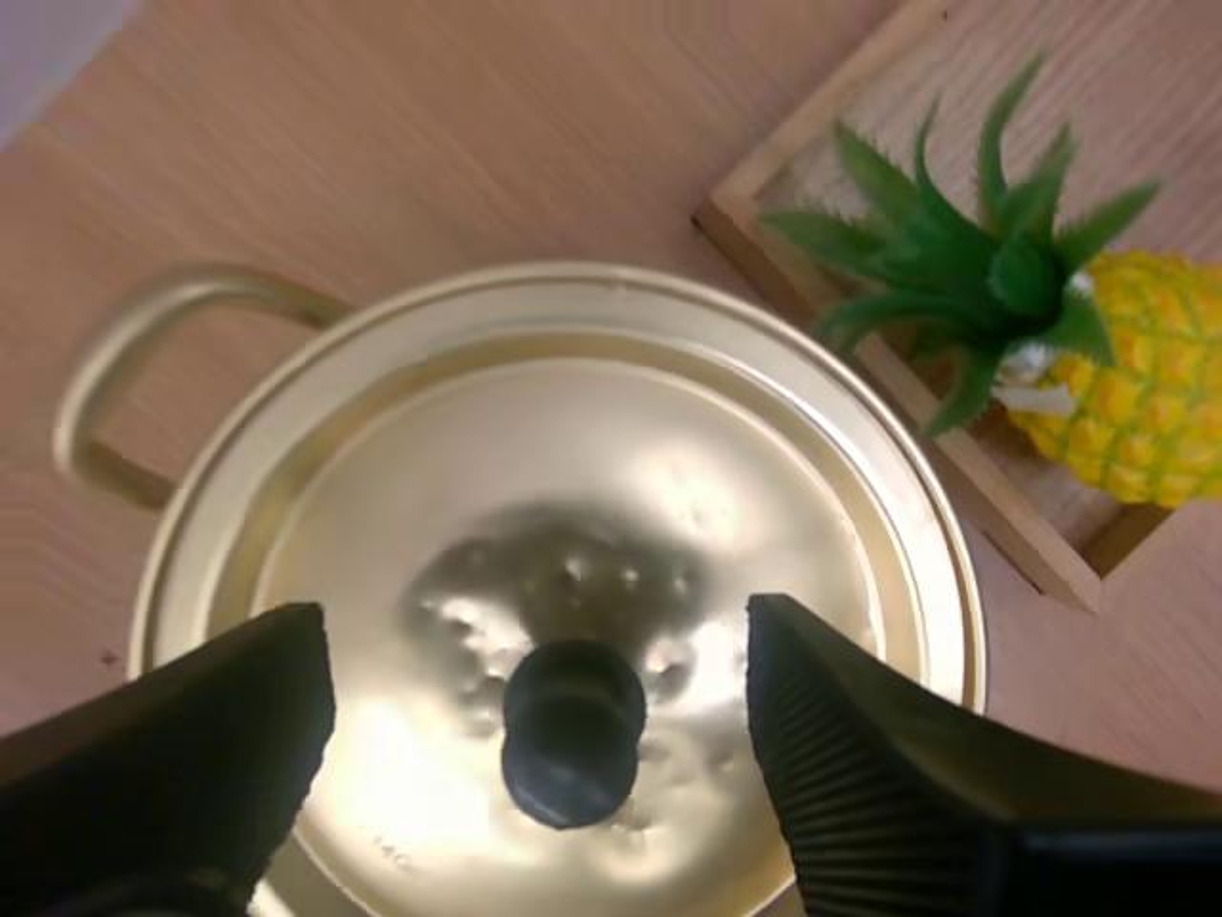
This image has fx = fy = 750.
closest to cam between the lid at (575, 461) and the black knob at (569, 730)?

the black knob

